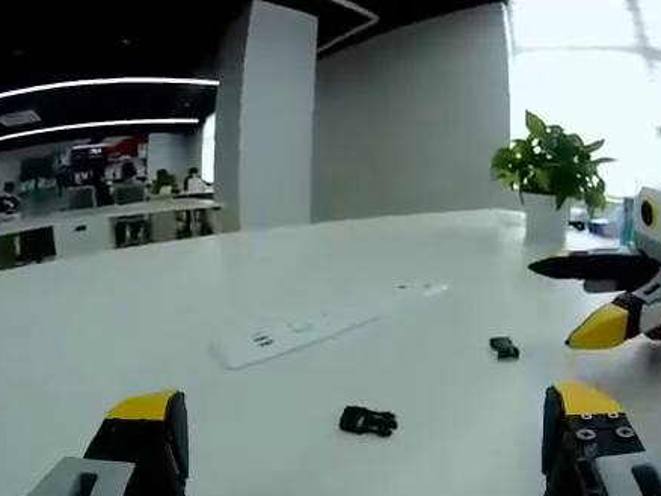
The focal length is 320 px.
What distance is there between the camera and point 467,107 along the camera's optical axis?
2248 millimetres

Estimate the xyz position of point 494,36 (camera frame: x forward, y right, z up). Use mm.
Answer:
(1930, 1289, 1734)

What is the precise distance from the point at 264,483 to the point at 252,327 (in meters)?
0.181

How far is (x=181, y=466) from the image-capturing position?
0.234 feet

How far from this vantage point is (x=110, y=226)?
1734 millimetres

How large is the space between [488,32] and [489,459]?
2897 mm

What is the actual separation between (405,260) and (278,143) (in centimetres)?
222.3

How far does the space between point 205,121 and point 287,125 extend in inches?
126.07

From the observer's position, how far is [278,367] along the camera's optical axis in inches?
9.11

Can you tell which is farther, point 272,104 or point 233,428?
point 272,104

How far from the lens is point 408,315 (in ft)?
1.050

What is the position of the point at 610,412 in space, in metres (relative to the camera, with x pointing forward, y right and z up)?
(0.060, 0.085, -0.052)

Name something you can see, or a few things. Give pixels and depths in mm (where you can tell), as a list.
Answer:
- power strip (314, 320): 314 mm
- white table (86, 336)

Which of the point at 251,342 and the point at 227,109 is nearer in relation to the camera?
the point at 251,342

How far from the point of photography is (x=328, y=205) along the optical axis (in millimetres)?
3712

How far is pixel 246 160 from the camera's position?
2.347 m

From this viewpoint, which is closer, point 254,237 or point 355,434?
point 355,434

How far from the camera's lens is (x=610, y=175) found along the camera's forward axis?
59.51 inches
